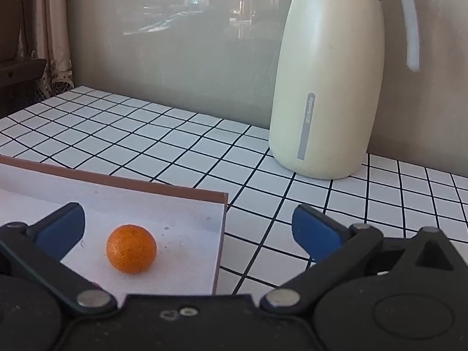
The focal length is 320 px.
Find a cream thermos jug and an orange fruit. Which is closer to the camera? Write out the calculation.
Cream thermos jug: at (330, 71), depth ≈ 31.1 cm
Orange fruit: at (131, 245), depth ≈ 22.6 cm
Depths: 22.6 < 31.1
Closer to the camera: orange fruit
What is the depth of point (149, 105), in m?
0.562
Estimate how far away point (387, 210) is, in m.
0.301
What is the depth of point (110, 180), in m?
0.282
